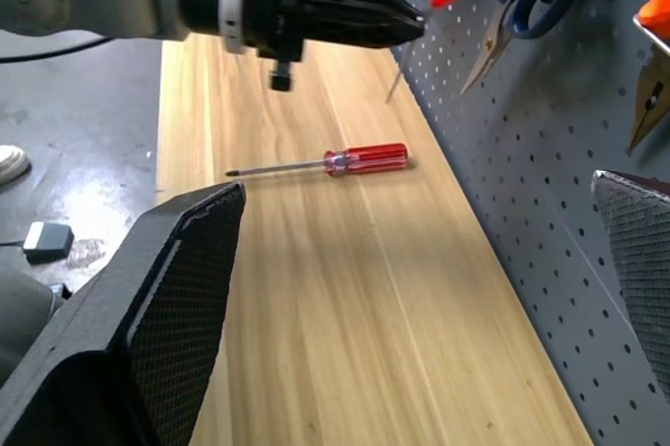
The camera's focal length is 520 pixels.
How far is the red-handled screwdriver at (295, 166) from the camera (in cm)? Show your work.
True size: about 18.0 cm
Endpoints: (226, 173), (407, 155)
Size in pixels = sqrt((407 - 226)^2 + (173 - 155)^2) = 182 px
Distance from the camera = focal length * true size / size in pixels = 520 * 18.0 / 182 = 51.4 cm
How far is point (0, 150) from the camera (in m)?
1.29
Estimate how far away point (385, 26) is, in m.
0.32
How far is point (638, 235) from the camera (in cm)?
8.9
